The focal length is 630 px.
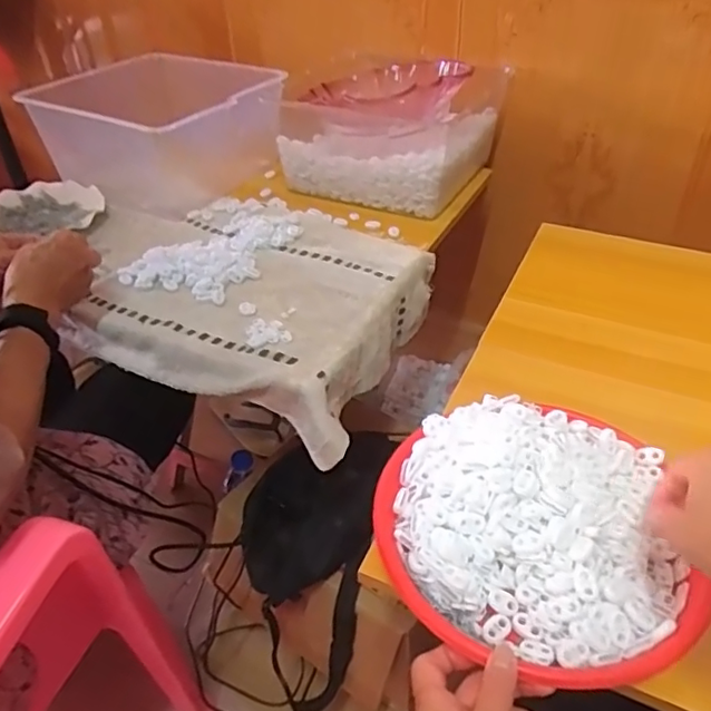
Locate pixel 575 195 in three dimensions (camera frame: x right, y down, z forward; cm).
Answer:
(35.4, -25.8, 101.9)

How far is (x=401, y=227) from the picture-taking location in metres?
0.85

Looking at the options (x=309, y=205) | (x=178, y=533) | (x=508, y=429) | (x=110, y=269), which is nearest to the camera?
(x=508, y=429)

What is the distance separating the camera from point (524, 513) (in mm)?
462

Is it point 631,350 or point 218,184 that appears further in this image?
point 218,184

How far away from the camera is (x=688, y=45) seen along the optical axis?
815 millimetres

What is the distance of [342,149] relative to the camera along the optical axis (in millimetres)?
932

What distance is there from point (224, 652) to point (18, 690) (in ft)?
1.40

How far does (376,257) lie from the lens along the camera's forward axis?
78.8 cm

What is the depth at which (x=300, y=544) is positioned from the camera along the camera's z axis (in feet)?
2.58

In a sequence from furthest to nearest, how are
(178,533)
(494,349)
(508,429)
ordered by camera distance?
1. (178,533)
2. (494,349)
3. (508,429)

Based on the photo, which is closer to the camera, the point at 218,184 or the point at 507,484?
the point at 507,484

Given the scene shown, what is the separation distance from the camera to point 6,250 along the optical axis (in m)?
0.68

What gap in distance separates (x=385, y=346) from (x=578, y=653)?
0.40m

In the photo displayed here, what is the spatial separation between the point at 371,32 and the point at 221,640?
3.068 feet

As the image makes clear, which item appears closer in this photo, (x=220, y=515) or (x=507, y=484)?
(x=507, y=484)

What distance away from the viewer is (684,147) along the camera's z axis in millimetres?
898

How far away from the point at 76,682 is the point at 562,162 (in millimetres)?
1025

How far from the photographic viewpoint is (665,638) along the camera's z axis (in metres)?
0.40

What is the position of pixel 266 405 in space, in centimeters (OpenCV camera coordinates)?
(-9.3, 5.2, 66.2)

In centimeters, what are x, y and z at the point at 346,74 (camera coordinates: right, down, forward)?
(-1.5, -45.1, 101.6)

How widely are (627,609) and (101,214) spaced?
29.78 inches

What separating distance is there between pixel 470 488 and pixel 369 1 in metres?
0.78
